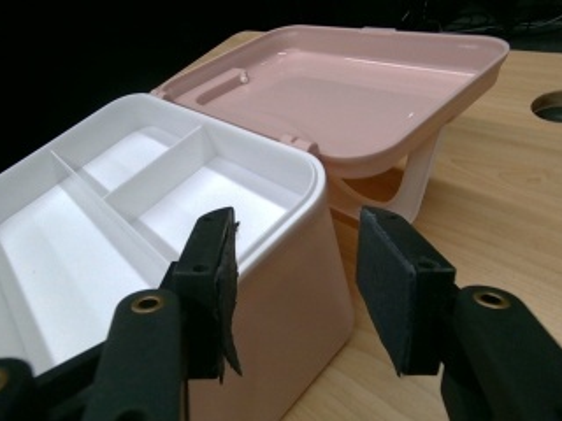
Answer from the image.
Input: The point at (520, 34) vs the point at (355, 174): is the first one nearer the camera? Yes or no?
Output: no
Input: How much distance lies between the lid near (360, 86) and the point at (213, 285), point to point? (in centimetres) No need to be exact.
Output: 25cm
